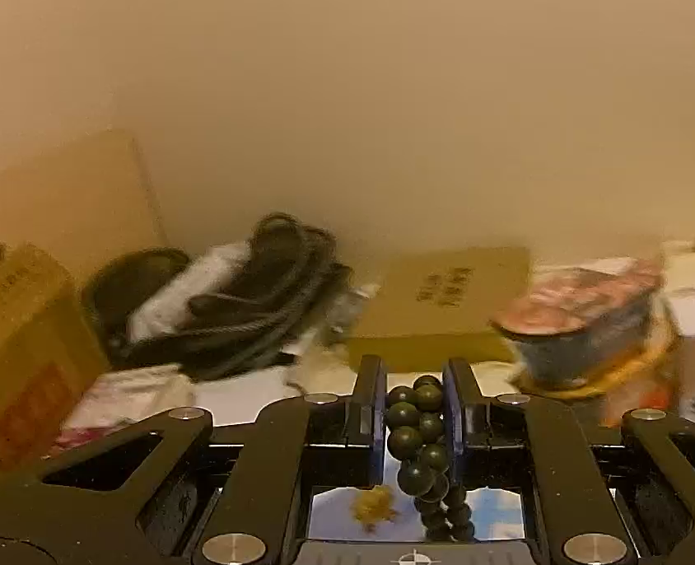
From the viewpoint of this shot, is the point at column 641, row 35 under 2 meters away? -> yes
How far does the camera sit from the point at column 67, row 227? Tell me briefly. -> 1.285 meters.
How far off is the point at column 622, row 160 from whoever took this picture? Answer in a sentence. -> The point at column 622, row 160 sits about 1.148 meters away.
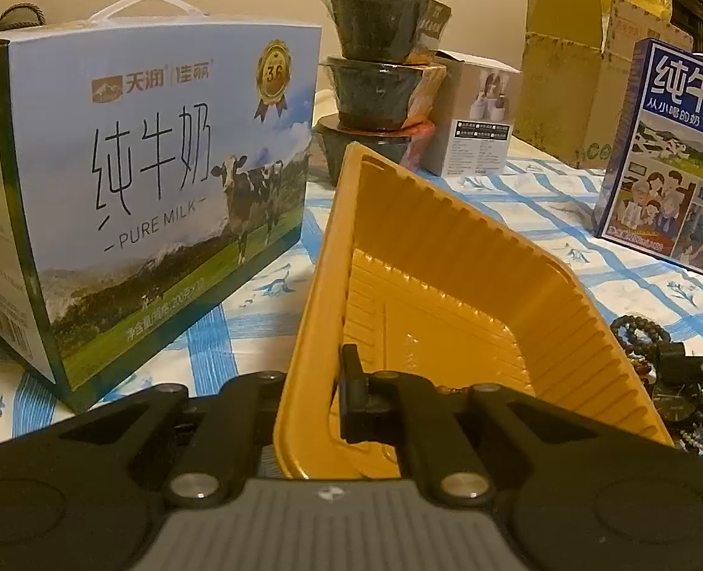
From the viewpoint of this shot, is the point at column 272, row 339 under 0.53 meters away? -> yes
How far does the camera sit from the point at column 602, row 356? Tell me briefly. -> 0.256 meters.
How far off is the point at column 676, row 394 from whoever took this picture? Answer in a sentence. -> The point at column 676, row 394 sits about 0.274 meters away.
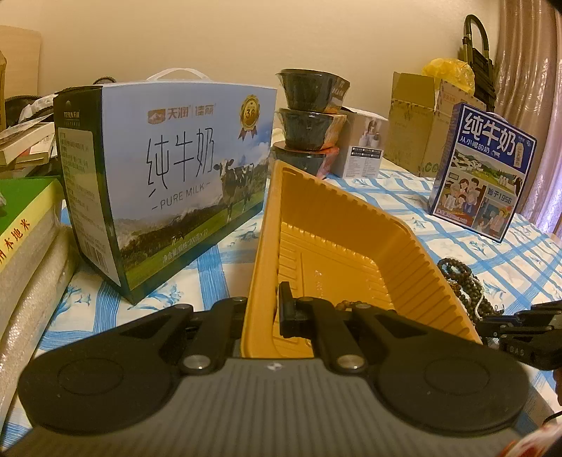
From the viewpoint of this shot, is the point at column 242, row 135 under 0.7 meters away? -> yes
How far does the camera sit from the point at column 391, row 419? Tell me briefly. -> 0.036 meters.
How far off is the point at column 202, row 187 from whoever took this picture? Answer in a sentence. -> The point at column 202, row 187 sits about 0.276 meters away.
